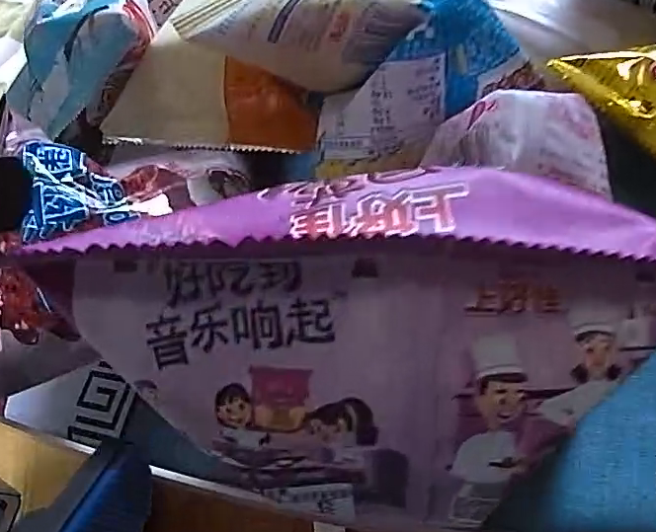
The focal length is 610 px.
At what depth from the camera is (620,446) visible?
6.90 inches

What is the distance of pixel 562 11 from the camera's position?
0.717 ft

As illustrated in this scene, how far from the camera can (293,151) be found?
0.739ft

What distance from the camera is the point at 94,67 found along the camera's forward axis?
22.0cm

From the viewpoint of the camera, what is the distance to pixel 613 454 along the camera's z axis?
0.17 meters

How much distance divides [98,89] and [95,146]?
0.03 metres

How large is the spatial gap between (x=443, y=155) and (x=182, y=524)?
2.743 feet

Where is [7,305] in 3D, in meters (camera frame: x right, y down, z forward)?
(-0.088, 0.010, 0.149)

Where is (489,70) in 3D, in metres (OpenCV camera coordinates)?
(0.051, -0.064, 0.184)

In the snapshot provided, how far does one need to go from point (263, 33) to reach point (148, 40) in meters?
0.06

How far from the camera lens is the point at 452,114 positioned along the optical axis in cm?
18.3

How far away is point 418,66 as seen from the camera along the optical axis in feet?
0.58

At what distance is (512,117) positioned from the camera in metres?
0.16

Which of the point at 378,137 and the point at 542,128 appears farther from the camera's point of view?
the point at 378,137

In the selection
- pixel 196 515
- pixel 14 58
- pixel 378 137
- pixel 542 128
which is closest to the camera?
pixel 542 128

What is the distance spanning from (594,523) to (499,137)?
123 mm

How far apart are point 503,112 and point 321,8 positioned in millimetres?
64

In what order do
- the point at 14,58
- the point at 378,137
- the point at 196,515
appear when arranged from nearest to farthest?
the point at 378,137
the point at 14,58
the point at 196,515

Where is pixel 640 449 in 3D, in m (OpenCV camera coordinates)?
(0.101, 0.061, 0.173)

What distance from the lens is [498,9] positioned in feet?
0.73

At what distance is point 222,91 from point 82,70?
62mm

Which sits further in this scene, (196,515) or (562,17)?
(196,515)

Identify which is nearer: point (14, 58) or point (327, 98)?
point (327, 98)
